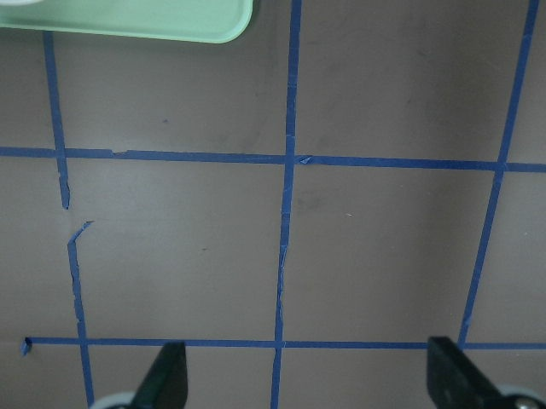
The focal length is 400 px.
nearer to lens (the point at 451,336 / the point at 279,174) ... point at 279,174
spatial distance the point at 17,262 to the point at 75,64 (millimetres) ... 235
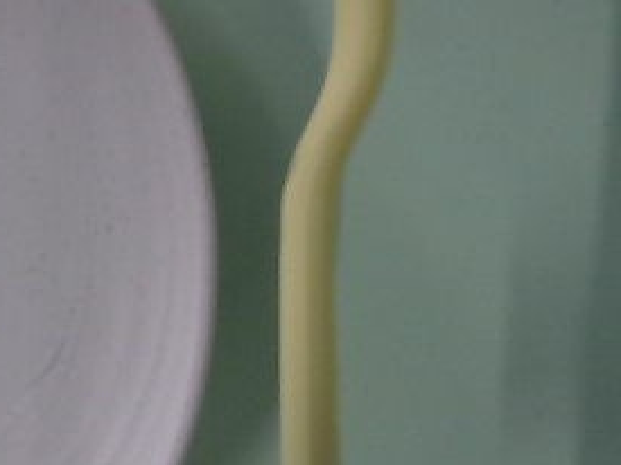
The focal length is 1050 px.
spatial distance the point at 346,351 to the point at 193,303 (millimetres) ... 36
